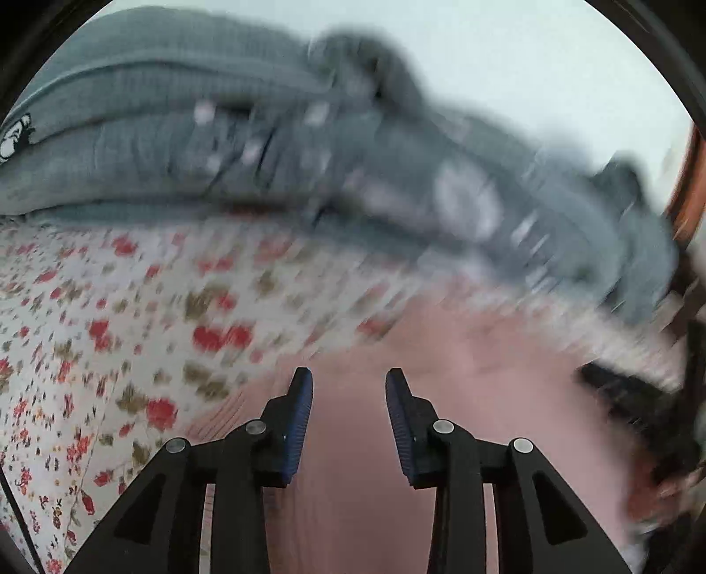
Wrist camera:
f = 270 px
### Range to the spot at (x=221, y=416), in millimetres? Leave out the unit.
128

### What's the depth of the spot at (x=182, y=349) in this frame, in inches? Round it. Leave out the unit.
6

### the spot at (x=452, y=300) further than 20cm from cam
Yes.

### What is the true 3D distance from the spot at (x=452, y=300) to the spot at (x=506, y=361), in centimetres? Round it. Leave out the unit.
8

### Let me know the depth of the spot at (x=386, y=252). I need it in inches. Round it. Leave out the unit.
11

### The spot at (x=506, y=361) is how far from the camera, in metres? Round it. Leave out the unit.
0.21

